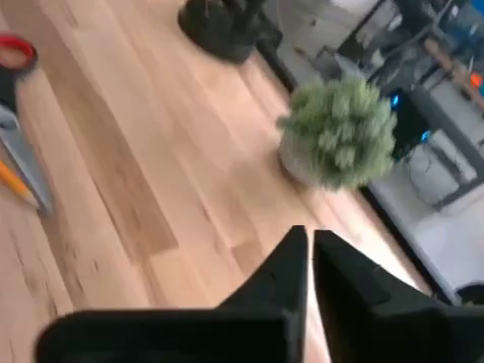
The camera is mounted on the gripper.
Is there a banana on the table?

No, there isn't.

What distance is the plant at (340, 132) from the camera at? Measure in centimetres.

34.7

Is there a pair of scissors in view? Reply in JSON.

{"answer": "yes"}

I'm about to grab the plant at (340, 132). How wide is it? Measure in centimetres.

13.3

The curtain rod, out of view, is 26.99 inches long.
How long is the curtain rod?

The curtain rod is 26.99 inches long.

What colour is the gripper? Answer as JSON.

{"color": "black"}

